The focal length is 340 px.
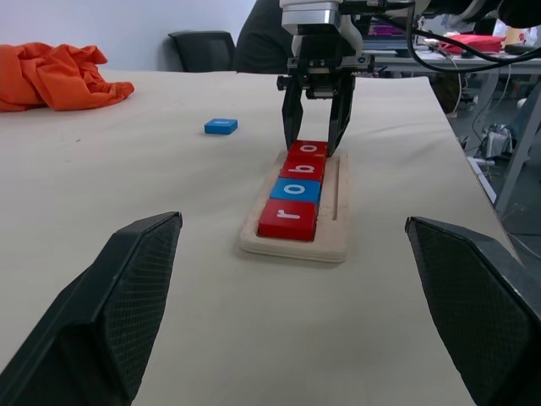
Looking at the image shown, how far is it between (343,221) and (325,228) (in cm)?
1.5

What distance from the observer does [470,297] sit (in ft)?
0.232

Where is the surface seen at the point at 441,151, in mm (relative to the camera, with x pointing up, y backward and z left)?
(56, -343, -179)

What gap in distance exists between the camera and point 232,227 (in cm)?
22.2

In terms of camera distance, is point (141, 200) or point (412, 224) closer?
point (412, 224)

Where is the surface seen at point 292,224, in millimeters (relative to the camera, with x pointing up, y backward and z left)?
(-11, -202, -14)

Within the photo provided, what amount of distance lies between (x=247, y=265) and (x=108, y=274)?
12.8 centimetres

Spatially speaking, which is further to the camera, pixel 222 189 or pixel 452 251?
pixel 222 189

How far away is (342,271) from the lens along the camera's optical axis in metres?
0.179

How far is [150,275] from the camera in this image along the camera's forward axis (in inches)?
2.98

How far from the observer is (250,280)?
176mm

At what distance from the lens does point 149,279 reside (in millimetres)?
75

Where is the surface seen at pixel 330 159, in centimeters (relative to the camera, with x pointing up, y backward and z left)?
(4.3, -30.8, -5.7)

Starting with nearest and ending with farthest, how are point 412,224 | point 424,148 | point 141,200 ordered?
point 412,224 < point 141,200 < point 424,148

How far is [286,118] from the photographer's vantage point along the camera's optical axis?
0.301m

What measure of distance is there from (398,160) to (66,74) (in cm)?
47.7

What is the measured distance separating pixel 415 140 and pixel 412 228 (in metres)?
0.308

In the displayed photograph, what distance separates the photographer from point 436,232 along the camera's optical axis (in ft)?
0.280

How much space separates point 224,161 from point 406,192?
0.169 metres

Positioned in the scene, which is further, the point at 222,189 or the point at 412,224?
the point at 222,189

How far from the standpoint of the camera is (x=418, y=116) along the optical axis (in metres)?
0.460

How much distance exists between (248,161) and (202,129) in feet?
0.429

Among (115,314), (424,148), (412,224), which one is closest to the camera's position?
(115,314)
